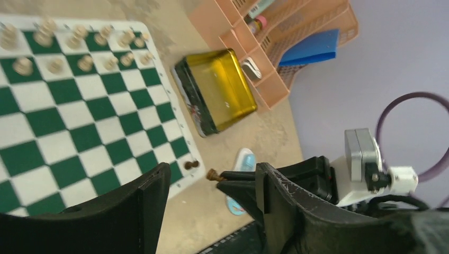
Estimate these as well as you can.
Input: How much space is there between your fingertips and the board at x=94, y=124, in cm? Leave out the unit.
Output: 28.0
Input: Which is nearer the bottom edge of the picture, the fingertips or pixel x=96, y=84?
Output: the fingertips
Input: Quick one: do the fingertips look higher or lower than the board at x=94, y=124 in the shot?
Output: lower
